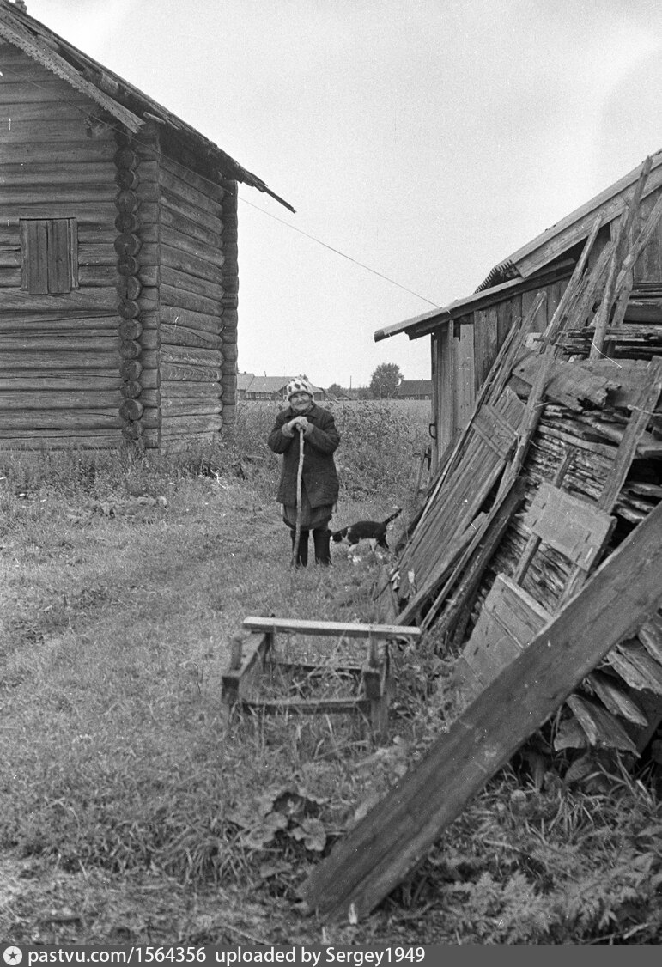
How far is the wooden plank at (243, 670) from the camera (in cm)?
439.1
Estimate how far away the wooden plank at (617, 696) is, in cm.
358.2
